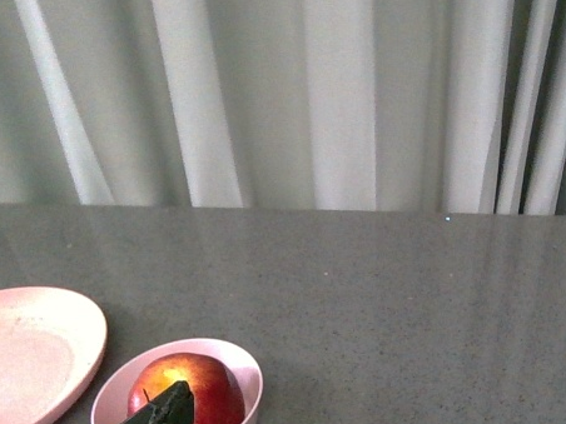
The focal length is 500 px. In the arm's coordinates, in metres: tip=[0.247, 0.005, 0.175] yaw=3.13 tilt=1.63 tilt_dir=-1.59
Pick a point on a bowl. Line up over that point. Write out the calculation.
Bowl: at (109, 412)
Where the gripper would land: below the picture
Offset right in the picture: about -0.196 m
Offset up in the picture: about 0.203 m
Picture right, in the arm's axes = (cos(yaw), sin(yaw)) = (cos(3.13), sin(3.13)) = (-1.000, 0.012)
Picture up, in the arm's axes = (-sin(yaw), cos(yaw)) = (-0.012, -1.000)
Move = offset right * picture right + offset up * picture up = -0.196 * (-1.000, 0.012) + 0.203 * (-0.012, -1.000) = (0.194, -0.205) m
Goal = tip + move = (0.247, 0.005) + (0.194, -0.205) = (0.441, -0.200) m
Length of the move = sqrt(0.194^2 + (-0.205)^2) = 0.282 m
Lined up before moving (within 0.02 m)? 0.282 >= 0.02, so no
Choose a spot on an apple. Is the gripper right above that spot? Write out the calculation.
Apple: at (214, 389)
Where the gripper would land: below the picture
Offset right in the picture: about -0.112 m
Offset up in the picture: about 0.195 m
Picture right, in the arm's axes = (cos(yaw), sin(yaw)) = (cos(3.13), sin(3.13)) = (-1.000, 0.012)
Picture up, in the arm's axes = (-sin(yaw), cos(yaw)) = (-0.012, -1.000)
Move = offset right * picture right + offset up * picture up = -0.112 * (-1.000, 0.012) + 0.195 * (-0.012, -1.000) = (0.110, -0.196) m
Goal = tip + move = (0.247, 0.005) + (0.110, -0.196) = (0.357, -0.191) m
Length of the move = sqrt(0.110^2 + (-0.196)^2) = 0.225 m
Lined up (within 0.02 m)? 0.225 >= 0.02, so no
